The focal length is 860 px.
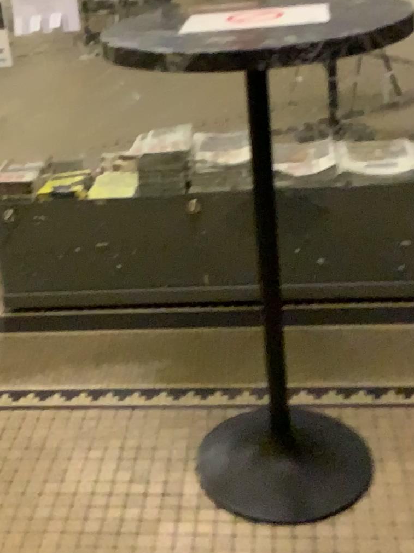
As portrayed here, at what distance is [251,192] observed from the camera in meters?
2.30

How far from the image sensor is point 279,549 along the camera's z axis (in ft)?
6.51

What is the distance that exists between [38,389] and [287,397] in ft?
2.45

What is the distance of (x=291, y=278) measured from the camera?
2988 millimetres

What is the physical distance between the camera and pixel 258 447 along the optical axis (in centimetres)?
229

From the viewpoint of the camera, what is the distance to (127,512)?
2.12 m

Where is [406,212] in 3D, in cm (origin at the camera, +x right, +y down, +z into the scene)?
(65, -21, 286)

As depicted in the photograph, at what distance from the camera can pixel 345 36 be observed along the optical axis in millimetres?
1612

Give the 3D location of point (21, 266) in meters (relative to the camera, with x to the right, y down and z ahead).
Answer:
(-0.65, -0.03, 3.03)

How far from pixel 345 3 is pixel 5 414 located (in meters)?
1.49

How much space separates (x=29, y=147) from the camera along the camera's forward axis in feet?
9.30

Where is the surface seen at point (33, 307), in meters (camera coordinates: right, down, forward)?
(-0.61, 0.11, 3.06)

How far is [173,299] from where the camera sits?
3.03 meters

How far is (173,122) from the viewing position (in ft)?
9.18
